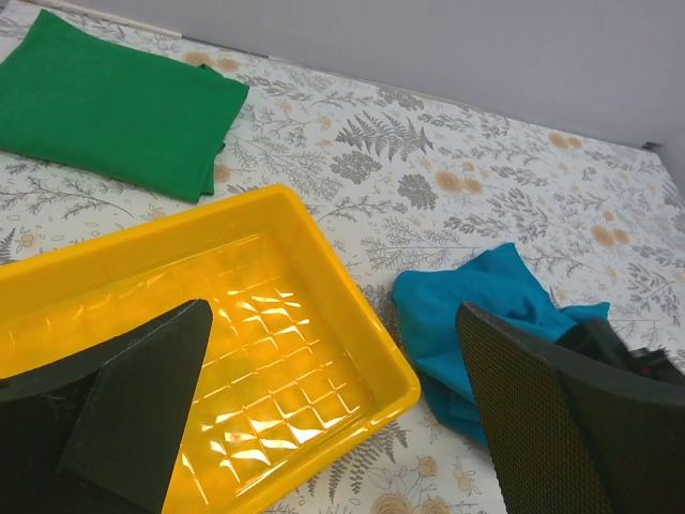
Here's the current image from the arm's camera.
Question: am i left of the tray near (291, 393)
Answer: no

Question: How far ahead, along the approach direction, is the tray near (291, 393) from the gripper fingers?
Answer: approx. 7.0 cm

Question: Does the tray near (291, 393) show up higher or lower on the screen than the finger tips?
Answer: lower

